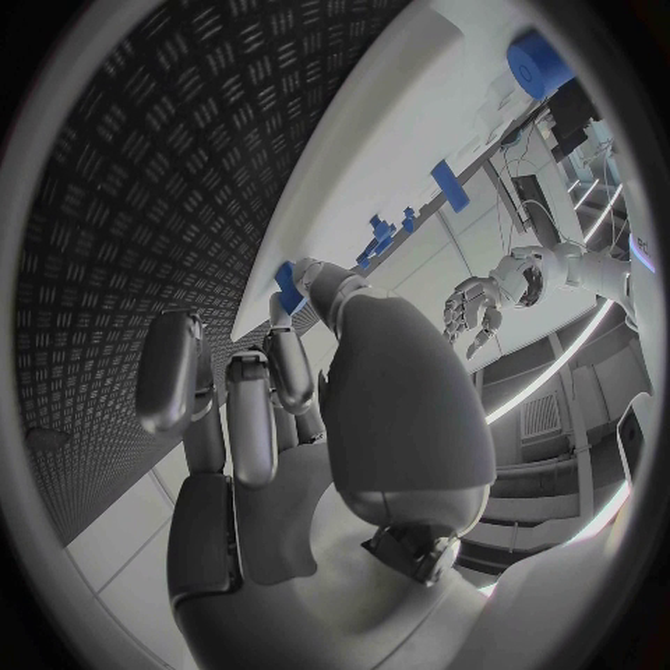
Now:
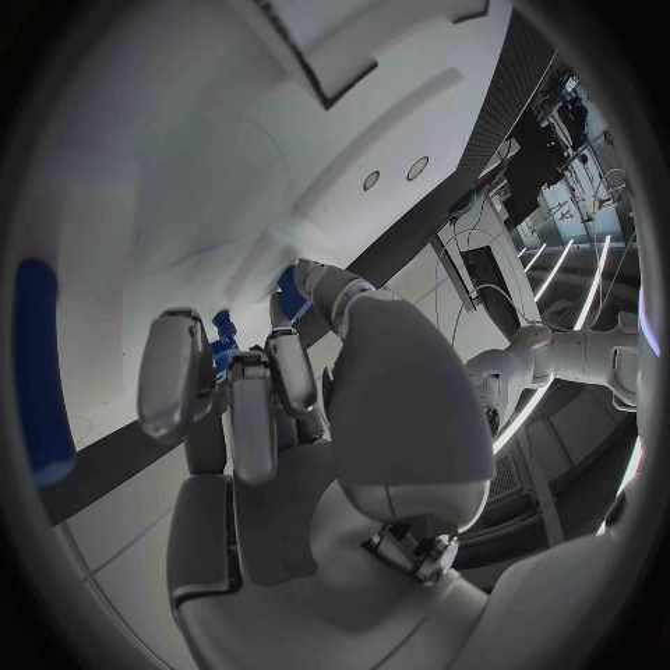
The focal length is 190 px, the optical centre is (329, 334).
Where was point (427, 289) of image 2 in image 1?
[480, 212]
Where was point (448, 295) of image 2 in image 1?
[500, 218]
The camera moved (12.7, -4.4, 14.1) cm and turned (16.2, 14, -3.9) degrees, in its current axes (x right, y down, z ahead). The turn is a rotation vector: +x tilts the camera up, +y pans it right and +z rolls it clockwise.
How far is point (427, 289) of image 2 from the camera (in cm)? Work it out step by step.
Same point in image 1: (480, 212)
Lens distortion: too large to triangulate
Estimated depth ~ 123.3 cm
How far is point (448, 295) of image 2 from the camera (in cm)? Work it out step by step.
Same point in image 1: (500, 218)
Lens distortion: too large to triangulate
Estimated depth ~ 116.9 cm
